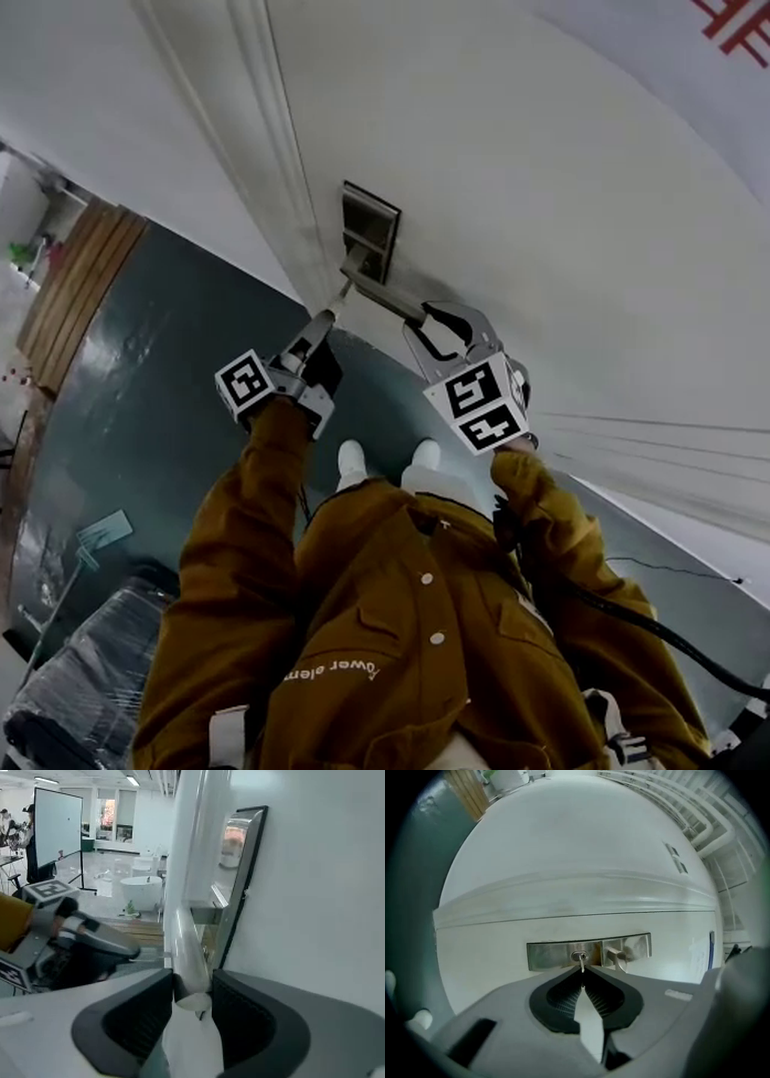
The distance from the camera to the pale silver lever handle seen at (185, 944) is 128 millimetres.
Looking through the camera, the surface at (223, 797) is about 210 millimetres away.
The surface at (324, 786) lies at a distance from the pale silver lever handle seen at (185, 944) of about 139 millimetres.
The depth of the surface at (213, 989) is 109 millimetres.
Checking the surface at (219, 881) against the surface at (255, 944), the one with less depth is the surface at (255, 944).
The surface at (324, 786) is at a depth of 57 millimetres.
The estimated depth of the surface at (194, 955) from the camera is 122 millimetres.
